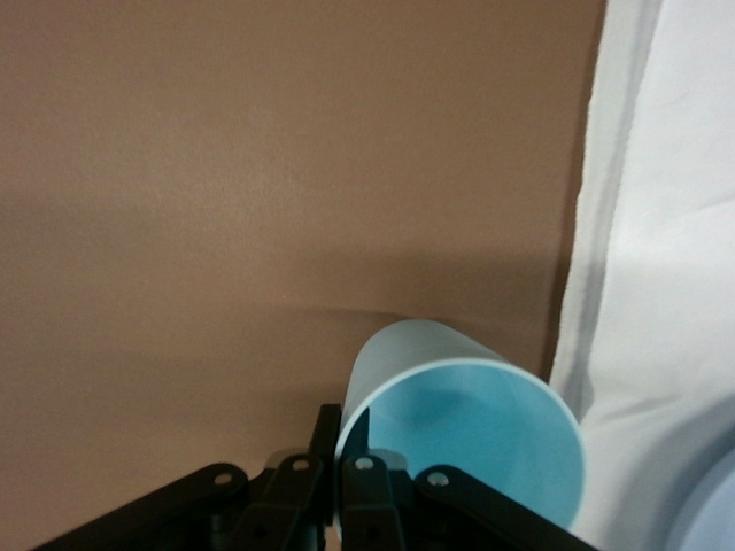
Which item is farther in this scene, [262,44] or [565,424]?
[262,44]

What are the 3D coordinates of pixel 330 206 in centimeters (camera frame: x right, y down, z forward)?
(-1.9, -3.4, 20.3)

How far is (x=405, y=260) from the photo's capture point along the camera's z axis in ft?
0.675

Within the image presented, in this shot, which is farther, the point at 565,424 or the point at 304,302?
the point at 304,302

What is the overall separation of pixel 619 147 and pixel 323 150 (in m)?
0.136

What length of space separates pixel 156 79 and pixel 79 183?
0.058 m

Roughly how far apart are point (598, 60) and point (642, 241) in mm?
85

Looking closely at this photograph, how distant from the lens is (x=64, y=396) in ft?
0.679

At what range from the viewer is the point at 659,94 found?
201mm

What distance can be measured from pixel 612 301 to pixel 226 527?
188 millimetres

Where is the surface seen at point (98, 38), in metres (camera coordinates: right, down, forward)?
(-0.119, -0.106, 0.193)

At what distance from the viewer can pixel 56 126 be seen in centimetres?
19.6

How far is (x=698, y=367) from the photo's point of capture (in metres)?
0.213

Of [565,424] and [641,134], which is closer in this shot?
[565,424]

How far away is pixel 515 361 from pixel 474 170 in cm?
9.2

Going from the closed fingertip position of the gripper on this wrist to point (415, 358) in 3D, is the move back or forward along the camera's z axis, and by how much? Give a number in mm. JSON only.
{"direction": "back", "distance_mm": 24}

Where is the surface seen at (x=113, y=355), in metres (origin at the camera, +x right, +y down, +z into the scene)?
(-0.120, 0.035, 0.206)

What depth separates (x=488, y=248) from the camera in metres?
0.206

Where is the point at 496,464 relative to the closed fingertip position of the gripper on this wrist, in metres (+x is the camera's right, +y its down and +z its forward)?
(0.061, 0.012, 0.015)

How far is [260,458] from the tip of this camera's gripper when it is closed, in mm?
69

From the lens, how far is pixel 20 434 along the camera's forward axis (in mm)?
208

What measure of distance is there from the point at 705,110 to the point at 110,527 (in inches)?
10.56

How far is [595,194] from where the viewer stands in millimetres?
205

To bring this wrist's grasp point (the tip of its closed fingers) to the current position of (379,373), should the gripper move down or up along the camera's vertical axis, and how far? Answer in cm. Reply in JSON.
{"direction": "up", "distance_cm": 3.2}

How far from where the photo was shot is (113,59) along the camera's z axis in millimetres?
194
